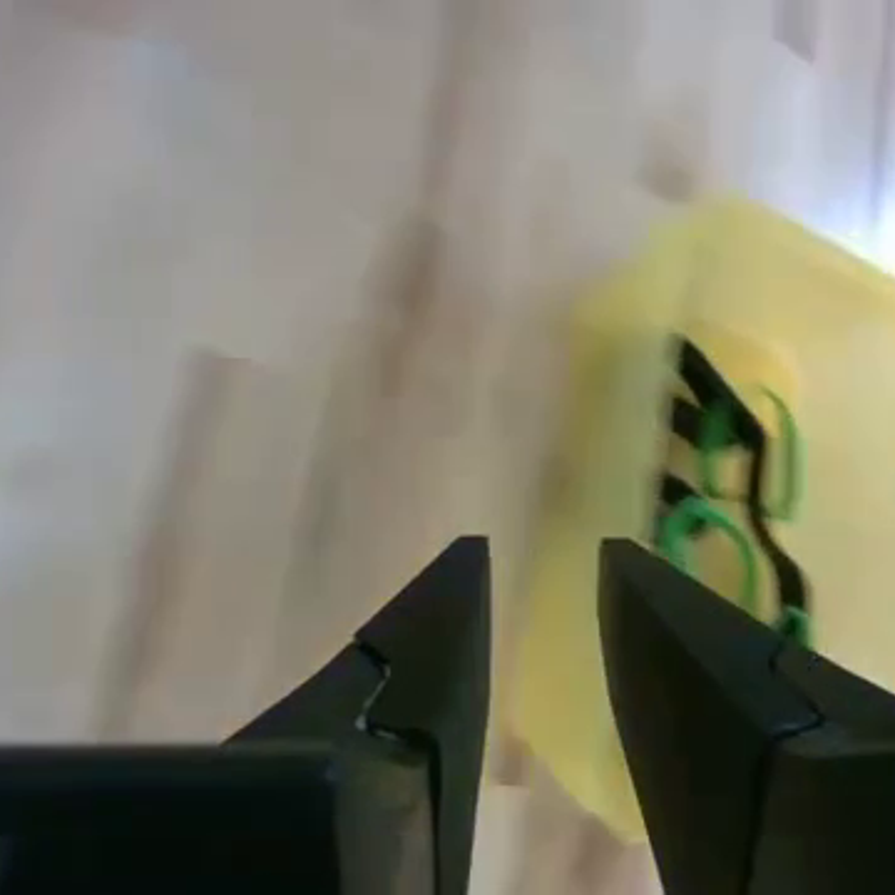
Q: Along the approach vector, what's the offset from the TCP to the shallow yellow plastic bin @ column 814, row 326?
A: I'd say 0.212 meters.
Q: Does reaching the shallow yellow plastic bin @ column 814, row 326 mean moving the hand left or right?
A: Confirmed: right.
